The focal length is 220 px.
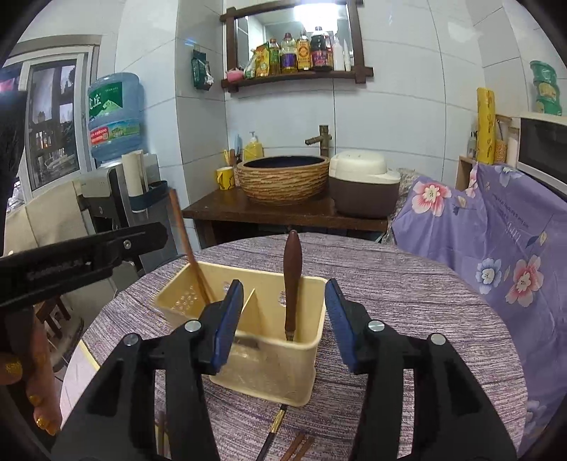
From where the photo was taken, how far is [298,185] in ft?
2.38

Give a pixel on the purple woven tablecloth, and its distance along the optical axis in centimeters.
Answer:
[407,283], 35.9 centimeters

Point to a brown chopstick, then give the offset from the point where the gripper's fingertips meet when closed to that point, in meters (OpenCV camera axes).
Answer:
(187,244), offset (-0.097, -0.021, 0.072)

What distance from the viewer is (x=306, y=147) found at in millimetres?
1048

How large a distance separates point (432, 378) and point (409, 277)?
15.03 inches

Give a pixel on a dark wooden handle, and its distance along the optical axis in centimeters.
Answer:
(292, 273), 17.0 centimeters

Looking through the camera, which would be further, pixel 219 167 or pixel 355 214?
pixel 219 167

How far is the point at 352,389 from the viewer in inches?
7.96

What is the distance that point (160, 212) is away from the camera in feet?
2.94

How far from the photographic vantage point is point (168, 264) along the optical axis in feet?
1.55

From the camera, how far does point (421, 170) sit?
0.93m

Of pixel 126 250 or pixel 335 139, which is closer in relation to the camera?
pixel 126 250

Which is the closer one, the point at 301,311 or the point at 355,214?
the point at 301,311

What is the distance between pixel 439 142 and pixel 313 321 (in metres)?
1.12

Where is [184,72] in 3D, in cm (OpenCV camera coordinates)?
(-42.9, -67.8, 68.7)

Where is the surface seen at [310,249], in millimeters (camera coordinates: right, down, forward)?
(61, 48, 502)

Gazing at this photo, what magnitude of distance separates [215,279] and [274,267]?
245 millimetres

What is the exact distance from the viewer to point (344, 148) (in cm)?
99.7

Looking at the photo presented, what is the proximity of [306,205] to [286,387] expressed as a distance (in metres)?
0.65

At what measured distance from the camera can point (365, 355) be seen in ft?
0.23

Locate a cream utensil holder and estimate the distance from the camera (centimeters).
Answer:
(269,375), 16.0 centimeters
